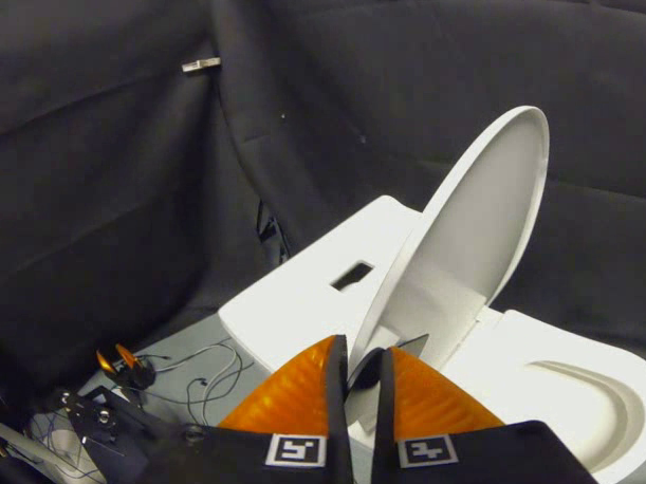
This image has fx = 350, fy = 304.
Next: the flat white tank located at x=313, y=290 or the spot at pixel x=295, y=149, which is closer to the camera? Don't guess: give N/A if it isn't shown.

That's the flat white tank located at x=313, y=290.

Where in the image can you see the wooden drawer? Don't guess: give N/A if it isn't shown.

N/A

